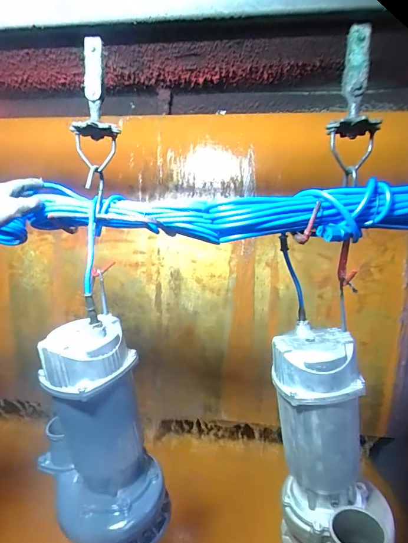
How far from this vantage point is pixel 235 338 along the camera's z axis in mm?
1317

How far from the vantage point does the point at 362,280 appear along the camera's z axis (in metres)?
1.238

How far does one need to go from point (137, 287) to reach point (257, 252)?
497 millimetres

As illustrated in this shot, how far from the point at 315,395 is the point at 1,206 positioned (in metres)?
0.551

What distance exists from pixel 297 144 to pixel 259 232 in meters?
0.877

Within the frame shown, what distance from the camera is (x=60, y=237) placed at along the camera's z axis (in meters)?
1.331

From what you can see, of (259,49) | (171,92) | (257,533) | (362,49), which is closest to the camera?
(362,49)

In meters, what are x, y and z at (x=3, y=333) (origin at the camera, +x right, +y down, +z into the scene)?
(-0.861, 0.264, 1.442)

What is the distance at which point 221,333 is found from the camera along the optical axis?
1.326 m

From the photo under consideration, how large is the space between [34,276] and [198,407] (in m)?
0.871

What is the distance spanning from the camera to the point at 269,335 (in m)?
1.279

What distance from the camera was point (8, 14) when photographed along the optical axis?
19.92 inches

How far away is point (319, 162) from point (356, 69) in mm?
731

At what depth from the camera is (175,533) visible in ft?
3.743

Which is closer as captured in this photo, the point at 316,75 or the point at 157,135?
the point at 316,75

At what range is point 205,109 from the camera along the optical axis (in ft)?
4.822

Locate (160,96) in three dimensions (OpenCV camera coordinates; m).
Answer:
(-0.179, -0.723, 1.389)

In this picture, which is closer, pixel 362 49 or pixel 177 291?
pixel 362 49

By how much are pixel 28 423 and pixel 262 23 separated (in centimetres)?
181.5

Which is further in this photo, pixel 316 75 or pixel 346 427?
pixel 316 75

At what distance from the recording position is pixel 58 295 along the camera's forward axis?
139.3cm

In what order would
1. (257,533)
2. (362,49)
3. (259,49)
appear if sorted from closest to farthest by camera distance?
(362,49) → (259,49) → (257,533)

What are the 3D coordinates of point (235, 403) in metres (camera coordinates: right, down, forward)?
(0.126, 0.530, 1.345)
